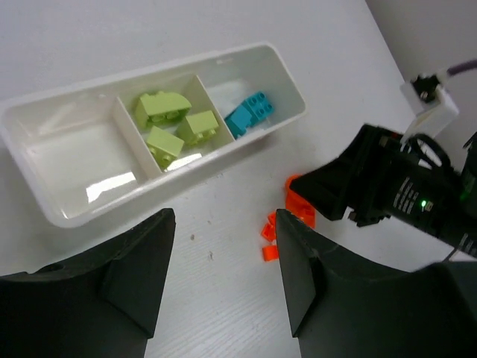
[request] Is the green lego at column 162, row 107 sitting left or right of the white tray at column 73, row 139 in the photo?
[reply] right
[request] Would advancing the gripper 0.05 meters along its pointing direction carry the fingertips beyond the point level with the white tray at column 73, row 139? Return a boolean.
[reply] false
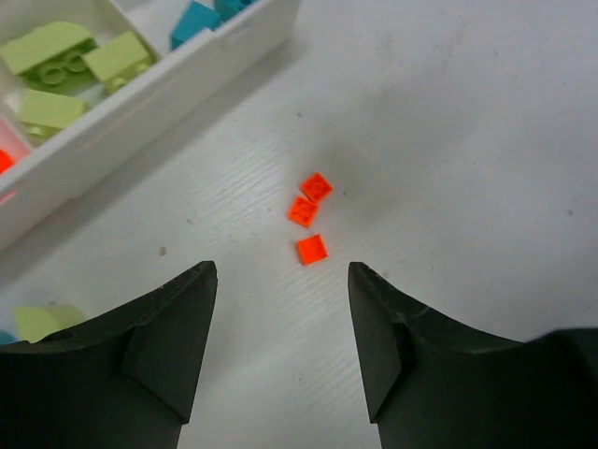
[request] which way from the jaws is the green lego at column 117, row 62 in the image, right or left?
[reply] left
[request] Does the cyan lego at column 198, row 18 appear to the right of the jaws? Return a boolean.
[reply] false
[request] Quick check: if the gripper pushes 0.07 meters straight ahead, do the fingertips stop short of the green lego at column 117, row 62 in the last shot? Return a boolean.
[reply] true
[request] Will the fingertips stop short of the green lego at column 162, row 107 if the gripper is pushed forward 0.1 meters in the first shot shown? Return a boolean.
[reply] true
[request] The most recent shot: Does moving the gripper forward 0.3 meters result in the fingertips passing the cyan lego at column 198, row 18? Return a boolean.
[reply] true
